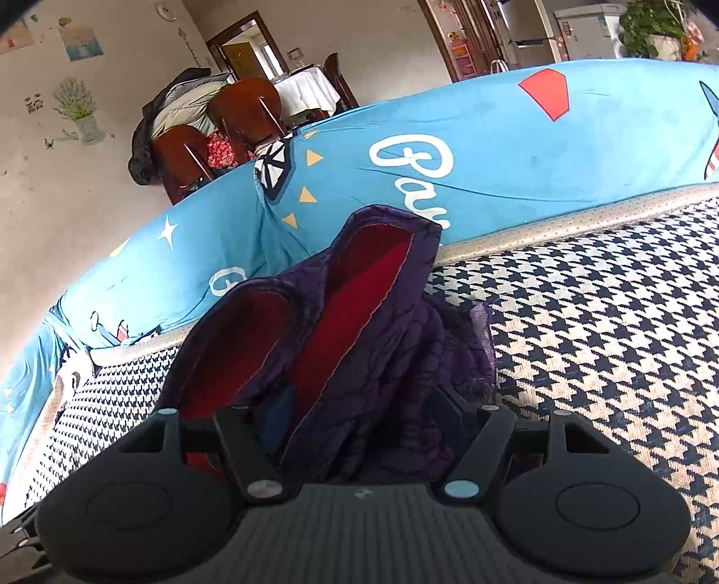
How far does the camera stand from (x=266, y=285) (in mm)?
160

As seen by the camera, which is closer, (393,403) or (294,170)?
(393,403)

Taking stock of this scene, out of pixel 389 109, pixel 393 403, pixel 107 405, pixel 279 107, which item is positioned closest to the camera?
pixel 393 403

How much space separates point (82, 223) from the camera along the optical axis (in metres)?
1.05

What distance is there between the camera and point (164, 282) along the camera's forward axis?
1.555 feet

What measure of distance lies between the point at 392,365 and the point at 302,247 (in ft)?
0.89

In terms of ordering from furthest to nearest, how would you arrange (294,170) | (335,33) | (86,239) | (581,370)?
1. (335,33)
2. (86,239)
3. (294,170)
4. (581,370)

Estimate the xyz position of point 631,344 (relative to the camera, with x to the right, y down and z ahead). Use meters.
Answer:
(0.202, 0.024, 0.191)

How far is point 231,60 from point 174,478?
475.4cm

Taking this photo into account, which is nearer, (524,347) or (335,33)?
(524,347)

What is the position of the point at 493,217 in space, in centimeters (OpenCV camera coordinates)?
(14.2, -10.3, 33.5)

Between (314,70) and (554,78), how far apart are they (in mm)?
1696

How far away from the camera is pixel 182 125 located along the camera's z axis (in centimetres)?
125.9

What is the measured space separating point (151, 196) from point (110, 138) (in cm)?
44.0

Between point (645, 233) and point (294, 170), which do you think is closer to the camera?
point (645, 233)

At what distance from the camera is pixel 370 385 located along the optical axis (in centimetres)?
15.1

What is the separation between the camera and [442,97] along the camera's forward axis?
29.8cm

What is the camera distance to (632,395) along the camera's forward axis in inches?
6.65

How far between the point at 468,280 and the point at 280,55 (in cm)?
424.0

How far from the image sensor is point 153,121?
46.61 inches

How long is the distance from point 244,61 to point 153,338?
431.3 centimetres

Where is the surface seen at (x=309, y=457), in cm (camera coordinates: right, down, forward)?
(-2.1, 5.8, 12.5)

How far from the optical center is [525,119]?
0.918 ft
